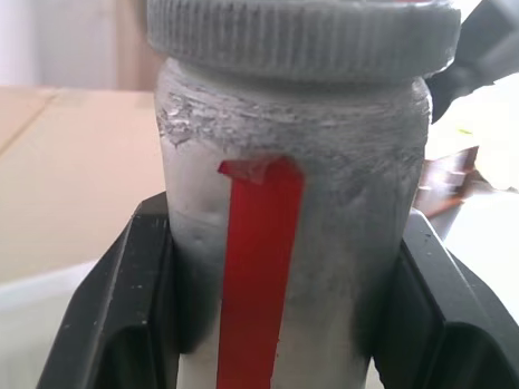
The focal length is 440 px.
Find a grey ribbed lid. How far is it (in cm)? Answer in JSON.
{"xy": [234, 40], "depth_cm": 5.5}
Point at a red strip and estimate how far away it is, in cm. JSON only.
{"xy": [241, 347], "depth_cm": 6.9}
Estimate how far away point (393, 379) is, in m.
0.072
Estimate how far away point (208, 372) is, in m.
0.077
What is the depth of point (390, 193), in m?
0.063
